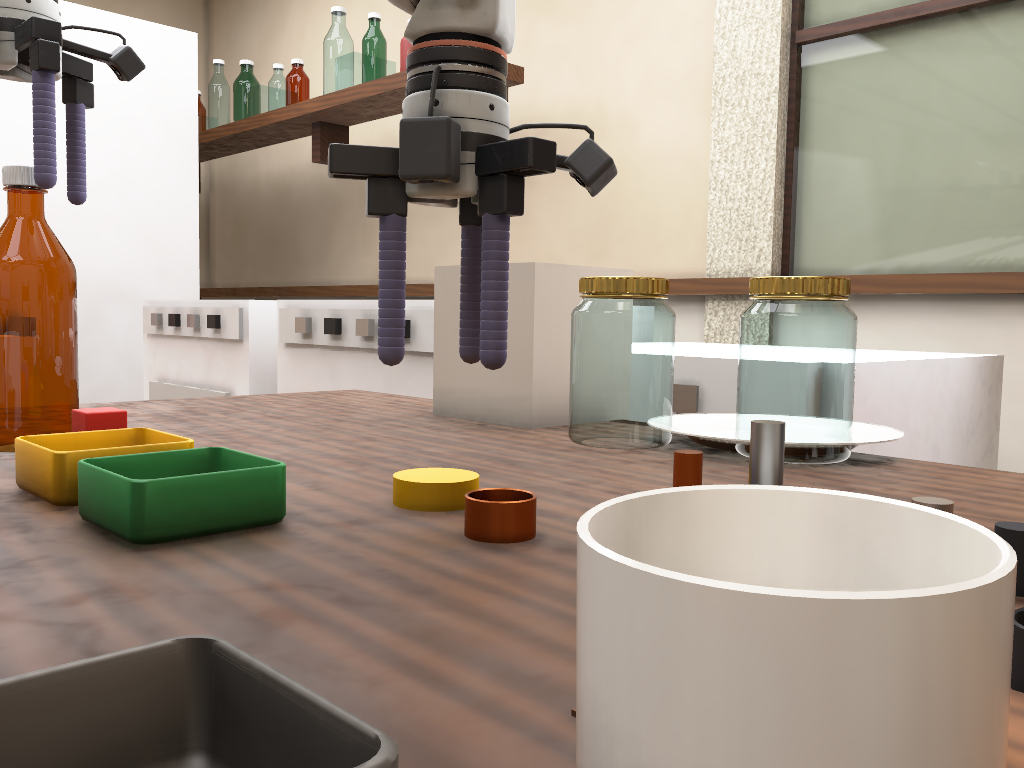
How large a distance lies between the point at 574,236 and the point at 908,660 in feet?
9.268

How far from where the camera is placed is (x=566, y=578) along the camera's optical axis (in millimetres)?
419

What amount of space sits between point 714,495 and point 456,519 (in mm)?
314

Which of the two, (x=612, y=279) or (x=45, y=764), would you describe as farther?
(x=612, y=279)

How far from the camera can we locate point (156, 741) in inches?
8.92

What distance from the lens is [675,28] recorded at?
261.2 cm

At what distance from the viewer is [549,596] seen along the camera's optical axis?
0.392 metres

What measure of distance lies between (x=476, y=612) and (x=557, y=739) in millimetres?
113

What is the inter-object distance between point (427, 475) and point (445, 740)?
0.327 m

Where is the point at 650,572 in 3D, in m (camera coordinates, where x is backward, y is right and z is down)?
(-0.167, 0.026, 0.035)

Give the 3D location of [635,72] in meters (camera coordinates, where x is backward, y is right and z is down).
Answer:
(-2.722, 0.376, -0.947)

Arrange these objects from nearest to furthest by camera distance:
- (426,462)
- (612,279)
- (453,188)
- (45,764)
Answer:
(45,764) → (453,188) → (426,462) → (612,279)

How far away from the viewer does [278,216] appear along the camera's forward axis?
4.266 meters

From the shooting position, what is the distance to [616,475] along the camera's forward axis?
0.695 metres

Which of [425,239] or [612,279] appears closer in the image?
[612,279]

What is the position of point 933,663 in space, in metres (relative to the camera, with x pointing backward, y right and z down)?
(-0.155, 0.073, 0.048)

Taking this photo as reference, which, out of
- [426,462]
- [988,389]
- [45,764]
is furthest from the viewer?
[988,389]

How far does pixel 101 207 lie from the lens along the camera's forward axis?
3077 mm

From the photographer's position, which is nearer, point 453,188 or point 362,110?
point 453,188

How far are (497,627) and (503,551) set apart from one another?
0.114m

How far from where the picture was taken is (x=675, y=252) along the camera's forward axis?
8.672 feet

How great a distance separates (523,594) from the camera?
394mm

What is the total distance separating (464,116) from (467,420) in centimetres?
54.5
